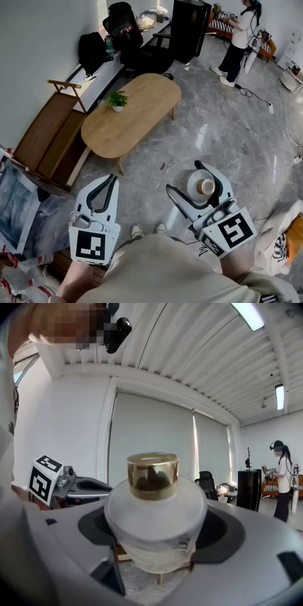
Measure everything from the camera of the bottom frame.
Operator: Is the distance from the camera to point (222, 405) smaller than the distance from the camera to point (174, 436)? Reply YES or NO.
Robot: NO
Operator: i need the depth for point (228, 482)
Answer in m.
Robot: 2.38 m
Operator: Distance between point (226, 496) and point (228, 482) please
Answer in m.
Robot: 1.63 m
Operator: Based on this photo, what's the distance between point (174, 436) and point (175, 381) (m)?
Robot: 1.22 m
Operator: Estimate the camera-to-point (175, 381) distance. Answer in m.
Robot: 1.57 m
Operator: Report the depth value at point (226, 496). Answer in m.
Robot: 1.30 m
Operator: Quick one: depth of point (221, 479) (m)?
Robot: 2.22 m
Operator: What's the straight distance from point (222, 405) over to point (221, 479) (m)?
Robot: 2.30 m
